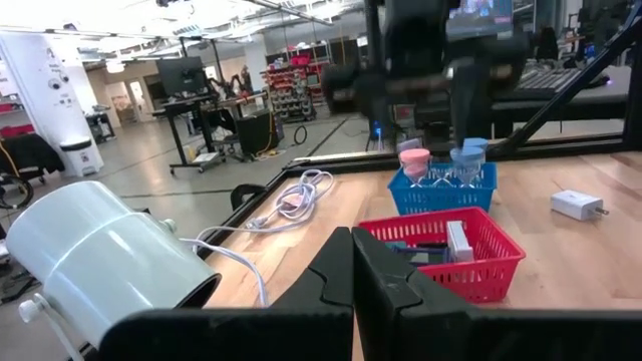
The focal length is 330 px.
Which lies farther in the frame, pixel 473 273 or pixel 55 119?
pixel 55 119

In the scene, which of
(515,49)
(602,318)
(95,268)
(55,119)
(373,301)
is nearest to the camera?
(602,318)

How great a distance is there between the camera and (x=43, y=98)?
4.018m

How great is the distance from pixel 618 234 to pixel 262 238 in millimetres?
476

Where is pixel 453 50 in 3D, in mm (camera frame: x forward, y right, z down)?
(301, 121, -124)

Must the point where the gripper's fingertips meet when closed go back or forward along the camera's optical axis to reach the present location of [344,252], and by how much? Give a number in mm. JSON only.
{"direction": "back", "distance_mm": 25}

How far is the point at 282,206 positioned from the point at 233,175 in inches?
130.45

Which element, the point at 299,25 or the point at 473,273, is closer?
the point at 473,273

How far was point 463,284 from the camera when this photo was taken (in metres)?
0.312

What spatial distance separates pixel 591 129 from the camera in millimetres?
717

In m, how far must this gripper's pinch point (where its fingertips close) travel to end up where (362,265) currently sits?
0.026

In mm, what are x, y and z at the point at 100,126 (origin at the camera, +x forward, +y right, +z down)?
(4862, -3371, -857)

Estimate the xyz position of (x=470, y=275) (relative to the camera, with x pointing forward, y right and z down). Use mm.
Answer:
(308, 140, 87)

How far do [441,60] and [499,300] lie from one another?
24.1cm

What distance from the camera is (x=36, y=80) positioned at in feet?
12.964

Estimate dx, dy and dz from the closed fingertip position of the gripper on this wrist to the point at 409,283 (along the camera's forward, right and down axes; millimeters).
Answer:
(-41, 8, 2)

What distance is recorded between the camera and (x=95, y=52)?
4586 mm

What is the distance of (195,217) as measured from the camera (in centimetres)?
284.2

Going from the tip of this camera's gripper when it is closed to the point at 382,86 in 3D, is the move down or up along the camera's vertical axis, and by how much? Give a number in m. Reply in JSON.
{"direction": "up", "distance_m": 0.112}

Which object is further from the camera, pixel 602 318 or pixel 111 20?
pixel 111 20

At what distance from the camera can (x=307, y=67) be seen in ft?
15.840

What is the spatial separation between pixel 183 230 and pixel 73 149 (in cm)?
285.3

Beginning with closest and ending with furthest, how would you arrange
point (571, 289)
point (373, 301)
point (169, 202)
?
point (373, 301), point (571, 289), point (169, 202)

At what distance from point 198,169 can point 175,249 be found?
4283 mm

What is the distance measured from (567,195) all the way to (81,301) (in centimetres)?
57.0

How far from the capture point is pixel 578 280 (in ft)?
1.070

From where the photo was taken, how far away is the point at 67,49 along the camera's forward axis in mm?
4343
